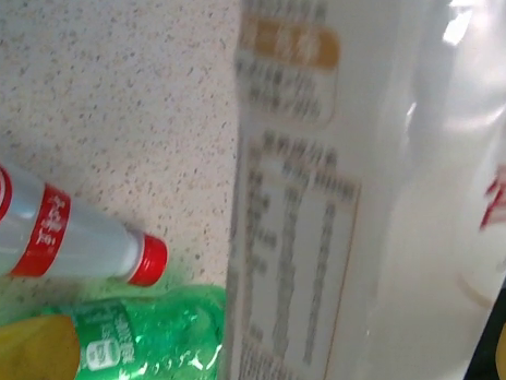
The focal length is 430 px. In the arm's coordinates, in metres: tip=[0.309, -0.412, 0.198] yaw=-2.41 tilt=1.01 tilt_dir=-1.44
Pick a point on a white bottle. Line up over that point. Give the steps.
White bottle: at (0, 221)
Where the gripper would land: (92, 328)
Gap right in the picture ≈ -0.042 m
Gap up in the picture ≈ 0.042 m
Picture right, in the arm's axes = (cos(yaw), sin(yaw)) = (cos(-2.41), sin(-2.41)) = (-0.744, -0.668)
Picture up, in the arm's axes = (-sin(yaw), cos(yaw)) = (0.668, -0.744)
Move = gap right × picture right + gap up × picture up = -0.042 × (-0.744, -0.668) + 0.042 × (0.668, -0.744) = (0.059, -0.003) m
Goal = tip + move = (0.309, -0.412) + (0.059, -0.003) = (0.368, -0.415) m
Distance to move = √(0.059² + (-0.003)²) = 0.059 m
Lined up already (within 0.02 m)? 0.059 ≥ 0.02, so no
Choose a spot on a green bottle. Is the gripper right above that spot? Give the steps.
Green bottle: at (151, 349)
Where the gripper would land: (92, 328)
Gap right in the picture ≈ 0.027 m
Gap up in the picture ≈ -0.010 m
Picture right, in the arm's axes = (cos(yaw), sin(yaw)) = (cos(-2.41), sin(-2.41)) = (-0.744, -0.668)
Picture up, in the arm's axes = (-sin(yaw), cos(yaw)) = (0.668, -0.744)
Move = gap right × picture right + gap up × picture up = 0.027 × (-0.744, -0.668) + (-0.010) × (0.668, -0.744) = (-0.027, -0.011) m
Goal = tip + move = (0.309, -0.412) + (-0.027, -0.011) = (0.282, -0.423) m
Distance to move = √((-0.027)² + (-0.011)²) = 0.029 m
Lined up (within 0.02 m)? 0.029 ≥ 0.02, so no
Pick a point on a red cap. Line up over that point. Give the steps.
Red cap: at (155, 253)
Where the gripper would land: (92, 328)
Gap right in the picture ≈ 0.038 m
Gap up in the picture ≈ 0.039 m
Picture right, in the arm's axes = (cos(yaw), sin(yaw)) = (cos(-2.41), sin(-2.41)) = (-0.744, -0.668)
Picture up, in the arm's axes = (-sin(yaw), cos(yaw)) = (0.668, -0.744)
Move = gap right × picture right + gap up × picture up = 0.038 × (-0.744, -0.668) + 0.039 × (0.668, -0.744) = (-0.002, -0.054) m
Goal = tip + move = (0.309, -0.412) + (-0.002, -0.054) = (0.307, -0.466) m
Distance to move = √((-0.002)² + (-0.054)²) = 0.054 m
Lined up already (within 0.02 m)? 0.054 ≥ 0.02, so no
